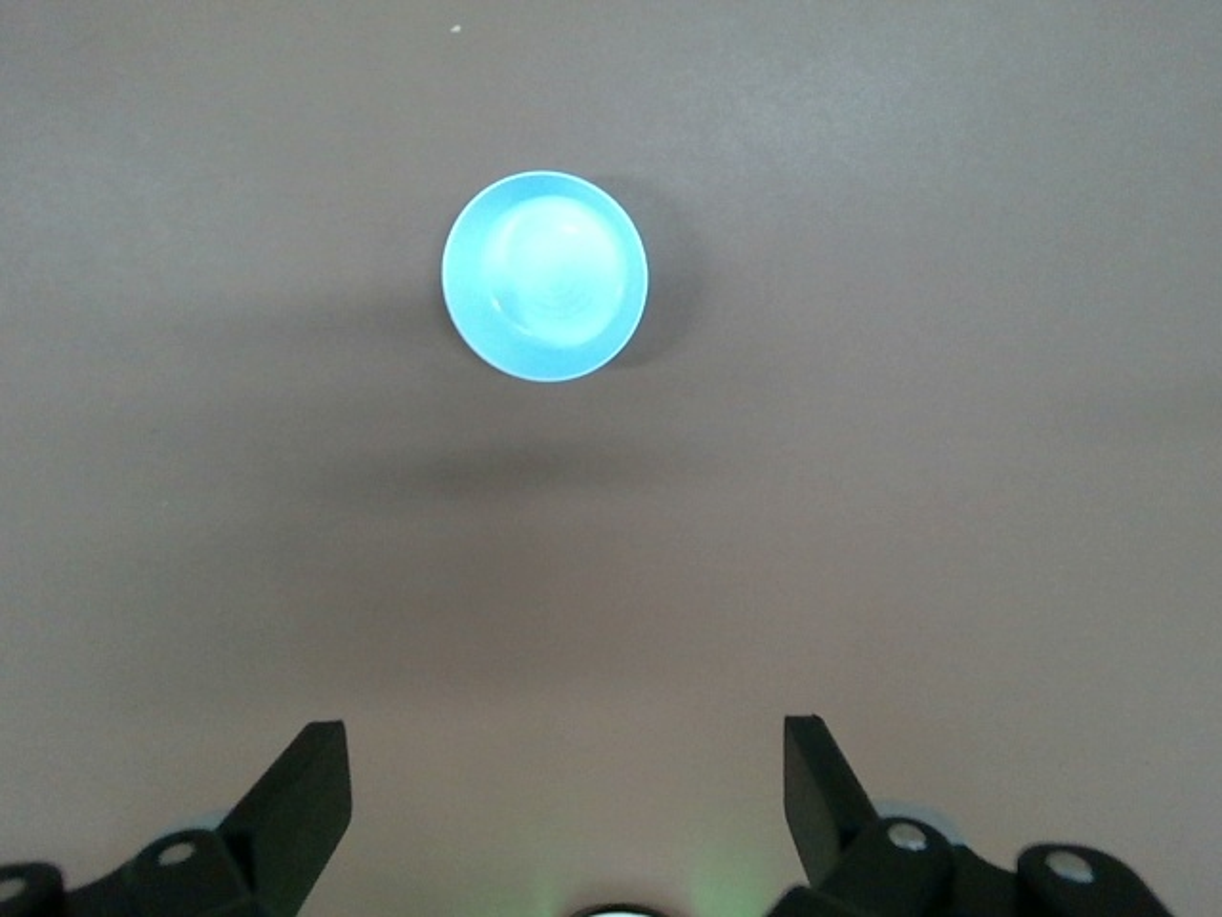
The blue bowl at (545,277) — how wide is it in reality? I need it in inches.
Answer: 4.8 in.
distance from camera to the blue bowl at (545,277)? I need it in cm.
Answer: 46.8 cm.
